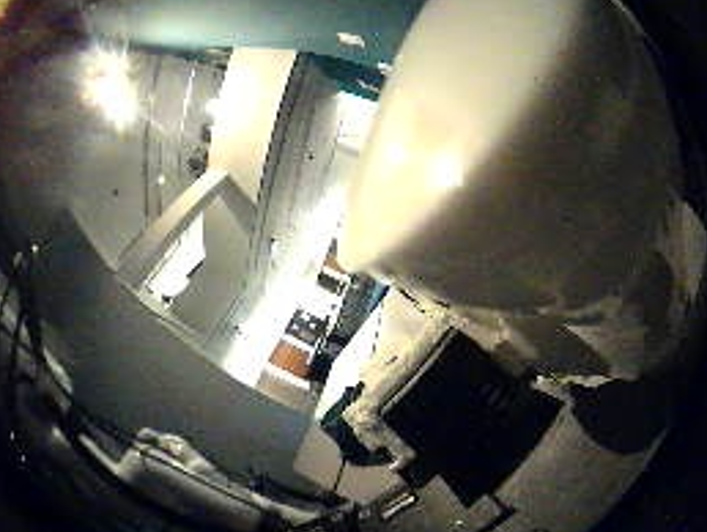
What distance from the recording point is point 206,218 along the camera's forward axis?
3684mm

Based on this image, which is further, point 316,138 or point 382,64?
point 316,138

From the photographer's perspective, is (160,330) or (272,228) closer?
(160,330)

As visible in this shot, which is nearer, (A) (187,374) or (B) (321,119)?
(A) (187,374)

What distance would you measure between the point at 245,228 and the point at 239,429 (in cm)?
330.0

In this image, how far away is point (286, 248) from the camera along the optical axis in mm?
5389

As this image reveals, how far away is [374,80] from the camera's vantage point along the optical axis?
2.98 m

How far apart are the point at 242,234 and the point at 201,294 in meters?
2.01

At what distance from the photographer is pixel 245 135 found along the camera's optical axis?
2.95 m

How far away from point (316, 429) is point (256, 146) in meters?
3.90

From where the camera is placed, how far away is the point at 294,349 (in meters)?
6.29

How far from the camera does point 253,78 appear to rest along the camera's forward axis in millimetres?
2431

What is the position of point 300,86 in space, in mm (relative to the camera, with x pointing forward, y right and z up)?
(2799, -888, 3181)

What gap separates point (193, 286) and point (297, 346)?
366.3 centimetres

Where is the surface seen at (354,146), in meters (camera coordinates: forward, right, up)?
(5.505, 0.092, 3.477)

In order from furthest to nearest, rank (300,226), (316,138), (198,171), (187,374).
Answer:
1. (300,226)
2. (316,138)
3. (198,171)
4. (187,374)

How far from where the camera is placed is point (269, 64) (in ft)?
7.51

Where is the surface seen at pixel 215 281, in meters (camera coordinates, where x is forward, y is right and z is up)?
(4.200, -3.185, -0.401)

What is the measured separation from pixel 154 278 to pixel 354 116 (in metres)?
6.97

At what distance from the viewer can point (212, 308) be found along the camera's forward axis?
400.0 cm

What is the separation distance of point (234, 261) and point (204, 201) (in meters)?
1.42

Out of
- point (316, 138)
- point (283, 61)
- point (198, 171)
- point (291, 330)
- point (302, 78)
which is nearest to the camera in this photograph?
point (283, 61)

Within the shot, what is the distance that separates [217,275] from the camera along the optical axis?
419.7cm
